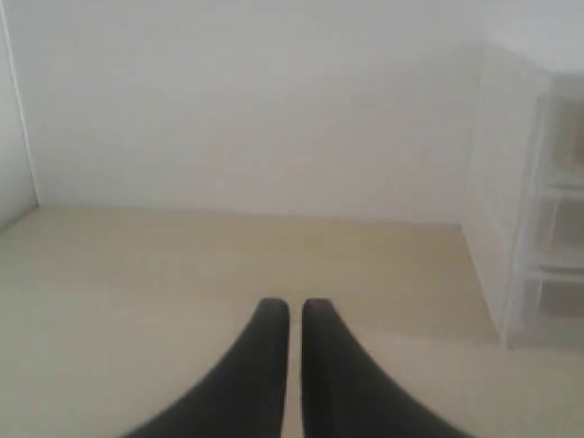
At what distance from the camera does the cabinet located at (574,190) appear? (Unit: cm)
38.6
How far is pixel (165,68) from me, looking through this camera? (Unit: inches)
24.3
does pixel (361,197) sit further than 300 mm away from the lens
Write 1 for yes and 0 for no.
1
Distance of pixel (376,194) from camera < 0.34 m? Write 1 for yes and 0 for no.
0
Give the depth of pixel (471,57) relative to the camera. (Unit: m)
0.571
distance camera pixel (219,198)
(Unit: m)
0.666
